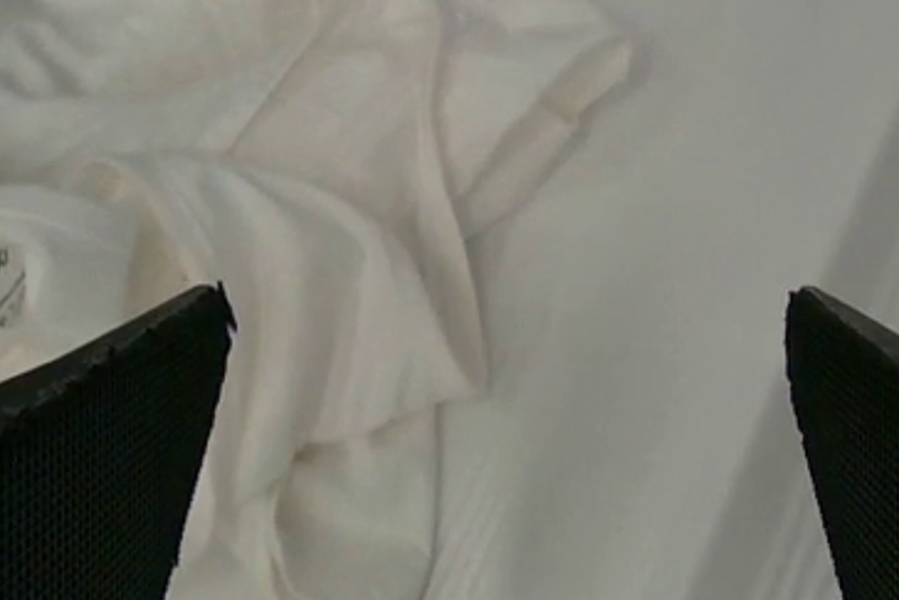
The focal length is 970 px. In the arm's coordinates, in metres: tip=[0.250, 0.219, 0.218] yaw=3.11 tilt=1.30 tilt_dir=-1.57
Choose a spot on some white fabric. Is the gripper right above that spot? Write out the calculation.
White fabric: pixel (272, 97)
Where the gripper would land: (563, 478)
Error right in the picture ≈ -0.101 m
Error up in the picture ≈ 0.127 m
Picture right, in the arm's axes = (cos(yaw), sin(yaw)) = (cos(3.11), sin(3.11)) = (-1.000, 0.032)
Picture up, in the arm's axes = (-sin(yaw), cos(yaw)) = (-0.032, -1.000)
Move = error right × picture right + error up × picture up = -0.101 × (-1.000, 0.032) + 0.127 × (-0.032, -1.000) = (0.097, -0.130) m
Goal = tip + move = (0.250, 0.219) + (0.097, -0.130) = (0.347, 0.089) m
Length of the move = √(0.097² + (-0.130)²) = 0.162 m
Lined up (within 0.02 m)? 0.162 ≥ 0.02, so no
